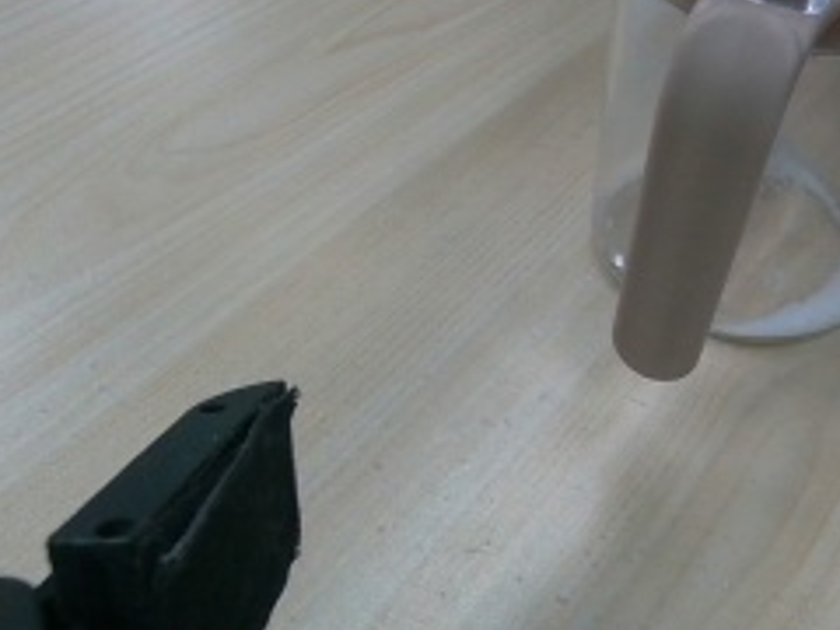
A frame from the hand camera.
> Next: overall length of the beige handle at (x=747, y=36).
2.6 inches
> How wide is the beige handle at (x=747, y=36), for grasping purposes?
0.7 inches
> What's the range from the camera to the beige handle at (x=747, y=36)?
4.2 inches
